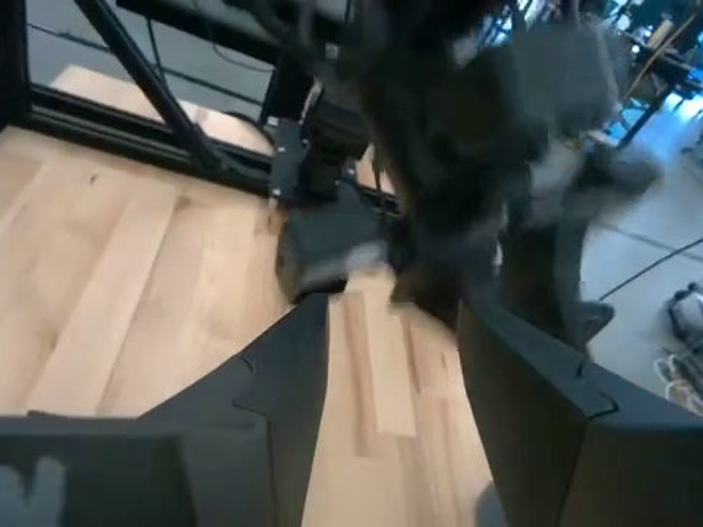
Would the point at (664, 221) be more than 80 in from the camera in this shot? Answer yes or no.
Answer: Yes
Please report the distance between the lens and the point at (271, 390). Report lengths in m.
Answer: 0.067 m
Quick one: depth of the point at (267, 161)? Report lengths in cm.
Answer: 63.4 cm
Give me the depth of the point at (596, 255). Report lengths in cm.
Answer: 289.5 cm
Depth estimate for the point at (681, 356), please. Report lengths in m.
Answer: 2.380 m
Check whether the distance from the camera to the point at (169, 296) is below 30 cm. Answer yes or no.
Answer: No
